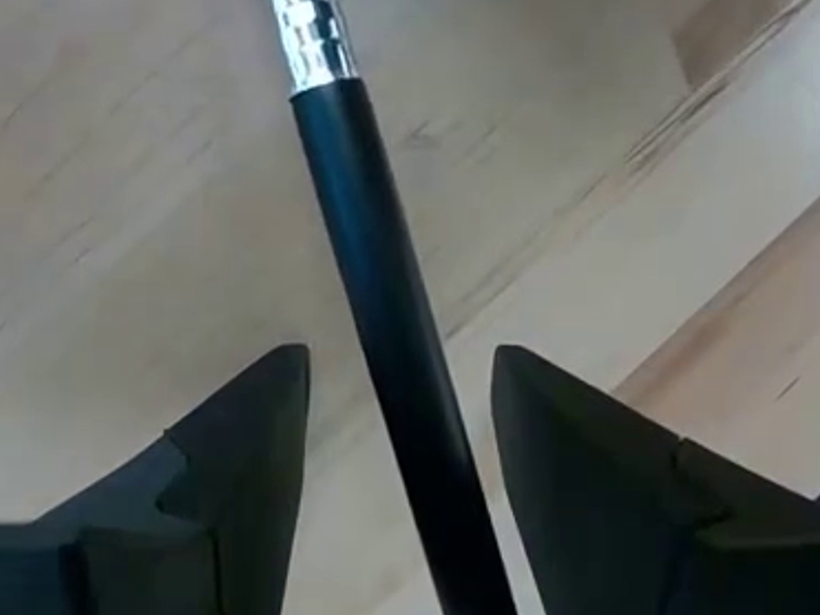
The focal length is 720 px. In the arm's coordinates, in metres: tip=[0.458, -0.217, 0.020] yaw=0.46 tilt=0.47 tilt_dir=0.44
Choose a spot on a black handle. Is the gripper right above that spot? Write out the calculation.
Black handle: pixel (374, 275)
Going straight down, the gripper lands at: (392, 366)
Offset right in the image ~ -0.014 m
Offset up in the image ~ 0.025 m
Image right, in the arm's axes = (cos(yaw), sin(yaw)) = (cos(0.46), sin(0.46)) = (0.896, 0.444)
Image up, in the arm's axes = (-sin(yaw), cos(yaw)) = (-0.444, 0.896)
Move = offset right * image right + offset up * image up = -0.014 * (0.896, 0.444) + 0.025 * (-0.444, 0.896) = (-0.024, 0.016) m
Target = tip + move = (0.458, -0.217) + (-0.024, 0.016) = (0.434, -0.201) m
Length of the move = sqrt((-0.024)**2 + 0.016**2) = 0.029 m
Lined up (within 0.02 m)? 0.029 >= 0.02, so no
